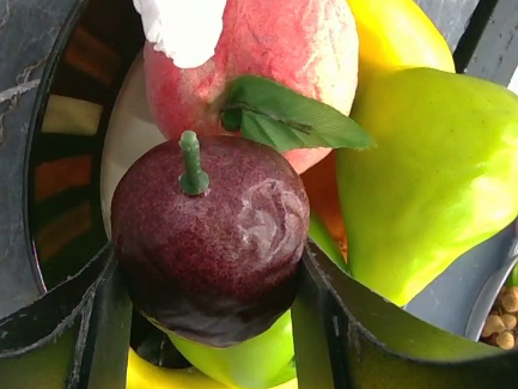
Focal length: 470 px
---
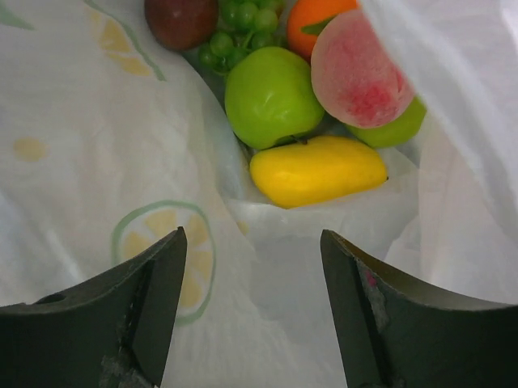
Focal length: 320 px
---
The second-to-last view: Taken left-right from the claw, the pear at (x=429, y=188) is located 6.5 cm to the right.
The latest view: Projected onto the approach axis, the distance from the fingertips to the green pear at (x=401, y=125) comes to 12.8 cm.
